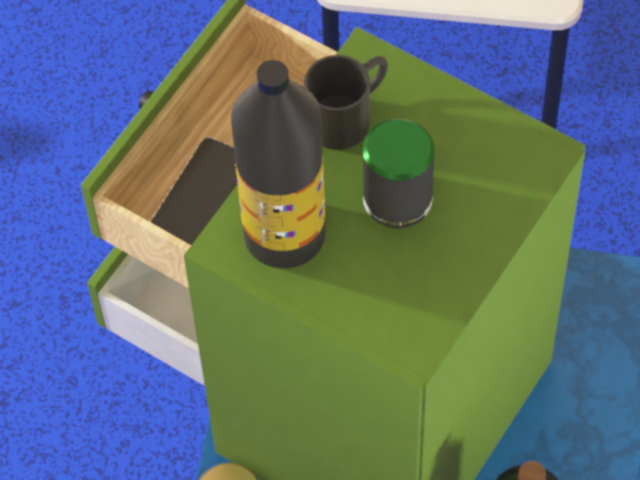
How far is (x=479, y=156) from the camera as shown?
2387mm

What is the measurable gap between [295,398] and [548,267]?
0.328m

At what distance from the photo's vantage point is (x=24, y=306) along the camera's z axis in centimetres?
383.2

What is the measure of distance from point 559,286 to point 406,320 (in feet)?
1.327

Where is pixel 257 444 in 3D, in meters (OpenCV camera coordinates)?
(-0.076, 0.249, 2.683)

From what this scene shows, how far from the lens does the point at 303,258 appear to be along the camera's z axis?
2318 mm

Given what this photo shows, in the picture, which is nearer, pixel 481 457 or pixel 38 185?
pixel 481 457

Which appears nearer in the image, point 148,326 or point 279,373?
point 279,373

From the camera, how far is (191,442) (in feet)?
12.144

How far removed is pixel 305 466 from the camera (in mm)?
2646

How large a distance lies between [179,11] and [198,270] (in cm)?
184.1

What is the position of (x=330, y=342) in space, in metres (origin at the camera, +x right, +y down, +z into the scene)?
(0.011, 0.107, 2.293)

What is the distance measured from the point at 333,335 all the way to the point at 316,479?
16.53 inches

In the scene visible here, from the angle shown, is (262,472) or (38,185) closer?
(262,472)

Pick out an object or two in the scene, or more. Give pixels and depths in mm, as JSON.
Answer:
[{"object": "bottle", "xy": [279, 168], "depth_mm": 2144}, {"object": "mug", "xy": [344, 97], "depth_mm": 2422}]

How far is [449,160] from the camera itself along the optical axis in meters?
2.385

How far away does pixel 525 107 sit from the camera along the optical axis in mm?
4004

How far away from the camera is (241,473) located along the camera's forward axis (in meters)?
2.749
